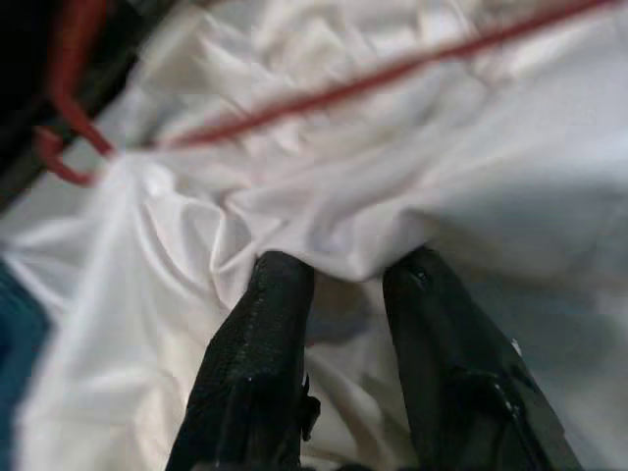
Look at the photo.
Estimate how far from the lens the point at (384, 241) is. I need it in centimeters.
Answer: Depth: 8.0 centimeters.
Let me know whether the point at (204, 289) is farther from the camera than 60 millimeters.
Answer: Yep
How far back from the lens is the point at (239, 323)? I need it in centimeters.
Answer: Estimated at 6.5 centimeters.
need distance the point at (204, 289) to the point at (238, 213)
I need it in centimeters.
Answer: Roughly 2.4 centimeters.
